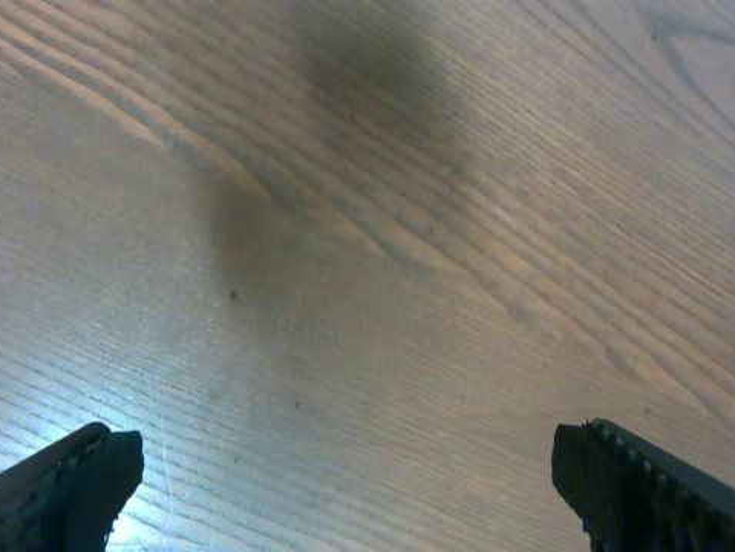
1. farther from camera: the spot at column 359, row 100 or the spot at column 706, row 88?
Farther: the spot at column 706, row 88
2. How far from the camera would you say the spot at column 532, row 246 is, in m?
It's about 0.325 m away.
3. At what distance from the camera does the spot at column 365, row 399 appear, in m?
That's 0.283 m.
